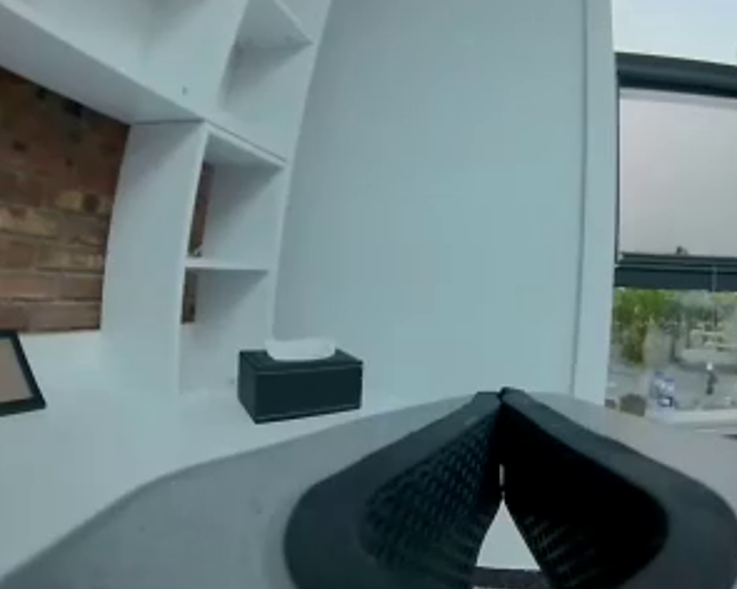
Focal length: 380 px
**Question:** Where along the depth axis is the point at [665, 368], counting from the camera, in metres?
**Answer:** 1.161 metres

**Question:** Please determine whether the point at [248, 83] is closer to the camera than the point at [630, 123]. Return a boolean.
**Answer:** True

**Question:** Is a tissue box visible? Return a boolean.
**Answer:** True

